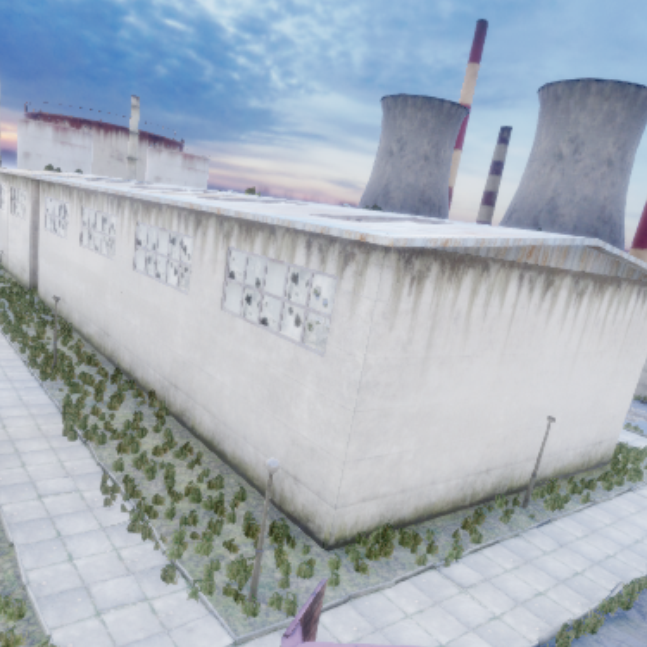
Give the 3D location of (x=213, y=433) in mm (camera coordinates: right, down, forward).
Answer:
(-3853, 3897, 18732)

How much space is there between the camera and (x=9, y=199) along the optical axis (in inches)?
1765

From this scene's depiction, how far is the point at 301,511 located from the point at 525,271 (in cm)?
936

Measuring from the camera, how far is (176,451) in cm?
1773

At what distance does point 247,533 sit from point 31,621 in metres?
5.44

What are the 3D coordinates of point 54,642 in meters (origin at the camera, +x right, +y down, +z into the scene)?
(-5.03, 5.96, 9.52)

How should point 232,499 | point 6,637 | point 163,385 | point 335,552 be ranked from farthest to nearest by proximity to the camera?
point 163,385
point 232,499
point 335,552
point 6,637

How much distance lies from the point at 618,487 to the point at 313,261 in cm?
1633

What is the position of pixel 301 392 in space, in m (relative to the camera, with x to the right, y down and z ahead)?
(-0.63, 1.94, 14.92)

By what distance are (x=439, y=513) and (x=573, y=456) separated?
8.10 m

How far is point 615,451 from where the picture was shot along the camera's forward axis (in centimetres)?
2468

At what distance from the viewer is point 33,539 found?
40.7 ft

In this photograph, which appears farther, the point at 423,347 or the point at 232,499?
the point at 232,499

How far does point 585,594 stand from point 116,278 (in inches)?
885

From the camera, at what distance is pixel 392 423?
14.3m

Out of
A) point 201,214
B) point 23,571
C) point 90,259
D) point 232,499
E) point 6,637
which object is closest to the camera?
point 6,637

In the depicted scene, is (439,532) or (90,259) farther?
(90,259)

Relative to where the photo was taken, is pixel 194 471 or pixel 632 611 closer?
pixel 632 611

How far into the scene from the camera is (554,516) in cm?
1799

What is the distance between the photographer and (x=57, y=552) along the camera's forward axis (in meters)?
12.1

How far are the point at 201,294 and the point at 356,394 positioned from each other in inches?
334

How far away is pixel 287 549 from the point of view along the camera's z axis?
542 inches

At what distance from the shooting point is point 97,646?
961cm
